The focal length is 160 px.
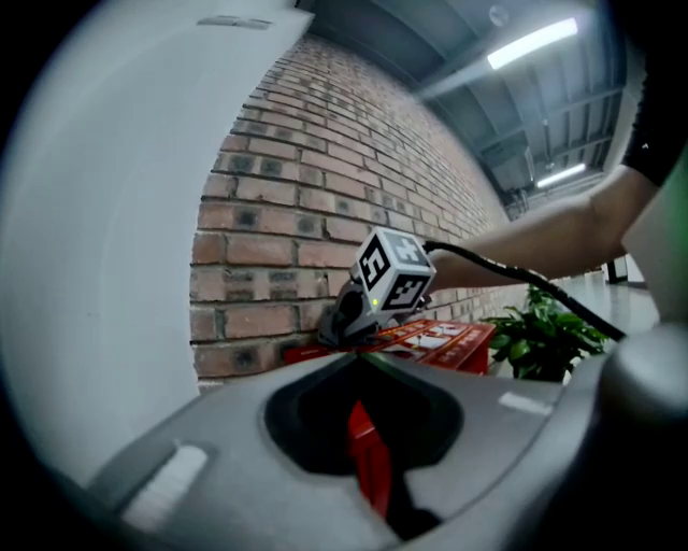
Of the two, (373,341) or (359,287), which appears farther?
(373,341)

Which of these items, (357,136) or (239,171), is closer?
(239,171)

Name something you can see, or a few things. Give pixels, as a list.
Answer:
- green potted plant (542, 339)
- box (371, 457)

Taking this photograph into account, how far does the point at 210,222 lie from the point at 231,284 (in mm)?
115

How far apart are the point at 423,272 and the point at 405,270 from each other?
2.6cm

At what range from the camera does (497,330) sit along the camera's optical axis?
50.8cm

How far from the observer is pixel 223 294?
21.7 cm

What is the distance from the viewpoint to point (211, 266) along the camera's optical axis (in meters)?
0.212

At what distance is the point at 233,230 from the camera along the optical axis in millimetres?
237

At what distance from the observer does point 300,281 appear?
28.7cm

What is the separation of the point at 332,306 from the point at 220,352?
8.34 inches

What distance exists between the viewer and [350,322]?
0.269m

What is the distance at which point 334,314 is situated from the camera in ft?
0.871

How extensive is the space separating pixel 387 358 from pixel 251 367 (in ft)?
0.798

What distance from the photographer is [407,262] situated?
16.3 cm

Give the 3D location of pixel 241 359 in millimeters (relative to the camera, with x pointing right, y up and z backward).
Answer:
(-176, -140, -215)

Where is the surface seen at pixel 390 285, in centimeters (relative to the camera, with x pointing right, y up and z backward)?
(4.1, -1.2, -16.0)

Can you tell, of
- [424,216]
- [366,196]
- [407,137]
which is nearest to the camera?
[366,196]
